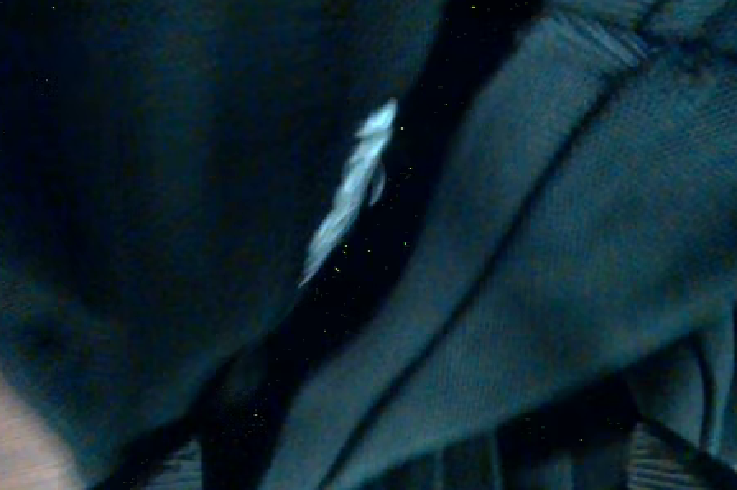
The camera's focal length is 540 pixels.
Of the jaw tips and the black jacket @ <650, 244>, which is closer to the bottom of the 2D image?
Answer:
the jaw tips
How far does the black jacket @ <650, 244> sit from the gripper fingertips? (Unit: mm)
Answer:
55
